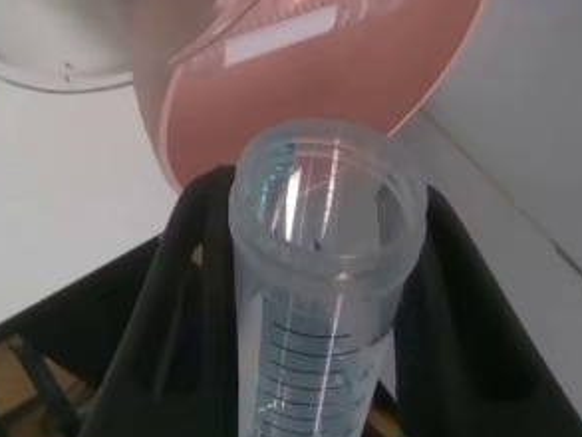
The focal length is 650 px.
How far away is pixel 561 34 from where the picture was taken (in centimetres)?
32.7

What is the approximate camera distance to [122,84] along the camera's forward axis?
0.286 m

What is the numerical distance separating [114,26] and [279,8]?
7.5 centimetres

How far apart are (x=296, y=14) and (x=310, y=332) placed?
0.718ft

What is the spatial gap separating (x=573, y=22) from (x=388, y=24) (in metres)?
0.094

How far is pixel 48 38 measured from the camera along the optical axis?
24.4 cm

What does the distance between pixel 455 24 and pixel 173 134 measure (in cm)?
13.0

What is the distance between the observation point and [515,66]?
14.40 inches

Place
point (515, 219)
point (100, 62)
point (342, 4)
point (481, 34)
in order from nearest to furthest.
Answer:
point (100, 62)
point (342, 4)
point (481, 34)
point (515, 219)

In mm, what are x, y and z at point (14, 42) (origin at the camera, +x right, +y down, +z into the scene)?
(-104, -66, 237)

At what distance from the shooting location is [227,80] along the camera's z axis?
0.298 m

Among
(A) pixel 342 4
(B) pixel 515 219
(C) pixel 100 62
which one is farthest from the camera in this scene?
(B) pixel 515 219

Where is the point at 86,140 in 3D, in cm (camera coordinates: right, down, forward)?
(-9.6, -3.7, 29.9)

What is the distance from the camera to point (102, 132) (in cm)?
30.2

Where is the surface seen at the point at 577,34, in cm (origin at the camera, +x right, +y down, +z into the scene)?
(13.8, -8.9, 31.9)

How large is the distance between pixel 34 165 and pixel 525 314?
0.351 meters

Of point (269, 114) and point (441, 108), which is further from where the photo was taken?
point (441, 108)

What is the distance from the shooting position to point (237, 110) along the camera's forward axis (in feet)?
0.987

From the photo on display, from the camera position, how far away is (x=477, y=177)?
0.449 meters

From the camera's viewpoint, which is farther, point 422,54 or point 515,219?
point 515,219

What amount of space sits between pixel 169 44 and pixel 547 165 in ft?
0.880

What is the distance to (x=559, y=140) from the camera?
0.367 meters

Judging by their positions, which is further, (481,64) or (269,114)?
(481,64)
